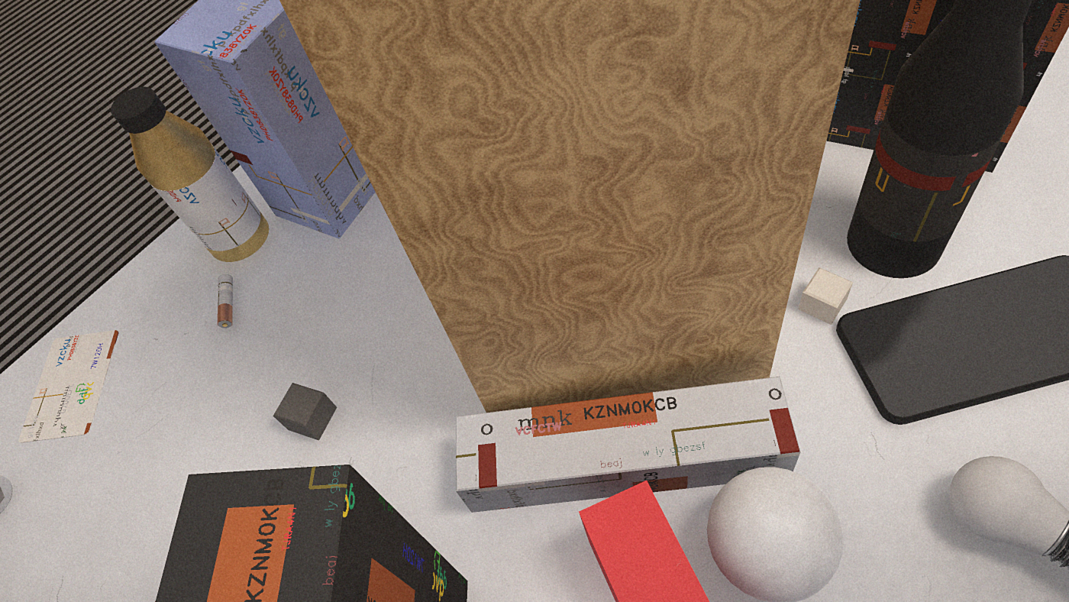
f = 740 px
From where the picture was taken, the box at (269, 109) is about 18.8 inches away.
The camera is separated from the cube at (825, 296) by 18.2 inches.
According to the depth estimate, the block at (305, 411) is 18.6 inches from the camera.
